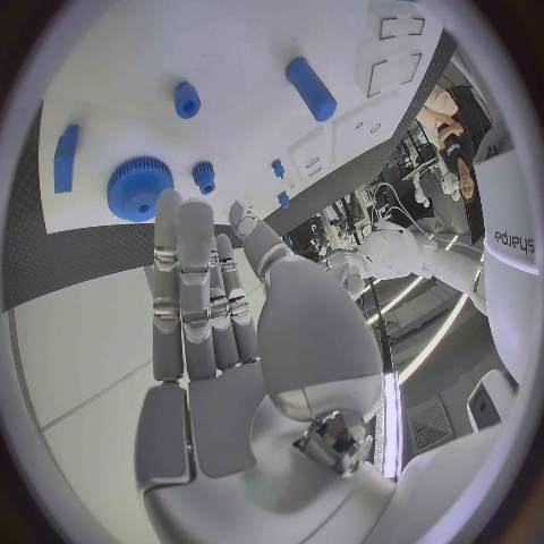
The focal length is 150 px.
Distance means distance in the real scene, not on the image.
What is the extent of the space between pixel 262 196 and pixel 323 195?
287mm

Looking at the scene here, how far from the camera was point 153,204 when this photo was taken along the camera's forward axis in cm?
10.6

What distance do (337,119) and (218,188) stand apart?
16.8 cm

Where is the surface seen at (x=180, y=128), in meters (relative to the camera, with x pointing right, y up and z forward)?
(-0.063, 0.083, 0.082)

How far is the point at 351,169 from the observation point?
34.3 cm

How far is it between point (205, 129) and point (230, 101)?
27 millimetres

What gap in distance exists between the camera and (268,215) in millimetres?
388

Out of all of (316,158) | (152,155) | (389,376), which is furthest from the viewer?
(389,376)

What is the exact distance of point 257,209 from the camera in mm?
314

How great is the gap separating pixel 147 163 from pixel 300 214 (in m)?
0.54

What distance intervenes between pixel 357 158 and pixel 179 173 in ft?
1.20

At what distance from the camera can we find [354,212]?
72.6cm

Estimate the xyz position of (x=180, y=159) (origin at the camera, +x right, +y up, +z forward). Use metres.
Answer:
(-0.075, 0.078, 0.107)

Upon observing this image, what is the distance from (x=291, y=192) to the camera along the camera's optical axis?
0.31 metres

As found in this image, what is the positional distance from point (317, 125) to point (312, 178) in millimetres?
138

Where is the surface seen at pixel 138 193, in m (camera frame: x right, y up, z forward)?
(-0.098, 0.048, 0.087)

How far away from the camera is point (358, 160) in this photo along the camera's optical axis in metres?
0.30

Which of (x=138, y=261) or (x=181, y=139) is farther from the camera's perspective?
(x=138, y=261)

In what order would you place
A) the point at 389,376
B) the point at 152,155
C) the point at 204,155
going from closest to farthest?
the point at 152,155 < the point at 204,155 < the point at 389,376

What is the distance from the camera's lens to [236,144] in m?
0.13

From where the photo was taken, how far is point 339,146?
0.20 metres
